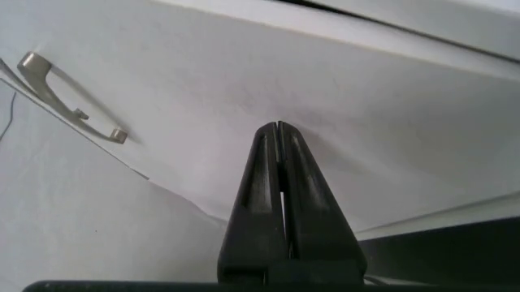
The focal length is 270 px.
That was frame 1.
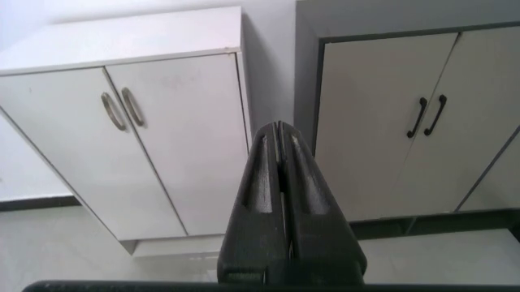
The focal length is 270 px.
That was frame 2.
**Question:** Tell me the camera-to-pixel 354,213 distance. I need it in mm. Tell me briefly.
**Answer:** I'd estimate 1055 mm.

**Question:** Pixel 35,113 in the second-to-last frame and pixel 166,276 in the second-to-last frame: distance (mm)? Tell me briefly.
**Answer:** It comes to 853 mm.

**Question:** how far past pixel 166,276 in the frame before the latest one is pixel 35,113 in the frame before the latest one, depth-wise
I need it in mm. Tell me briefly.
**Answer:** Roughly 207 mm.

